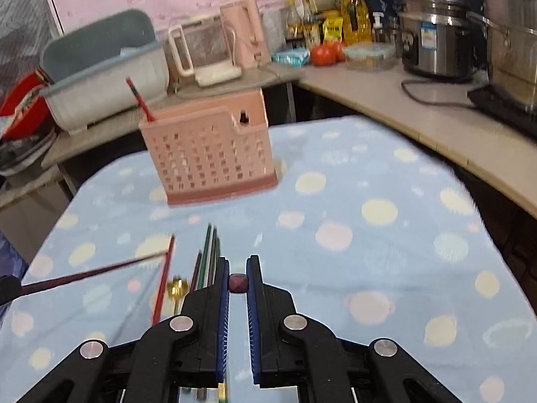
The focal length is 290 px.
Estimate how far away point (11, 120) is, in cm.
75.1
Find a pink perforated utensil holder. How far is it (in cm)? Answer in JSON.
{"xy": [207, 156], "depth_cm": 43.0}
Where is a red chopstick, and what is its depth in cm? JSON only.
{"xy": [167, 260], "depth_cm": 37.6}
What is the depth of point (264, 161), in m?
0.441
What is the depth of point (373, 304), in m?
0.261
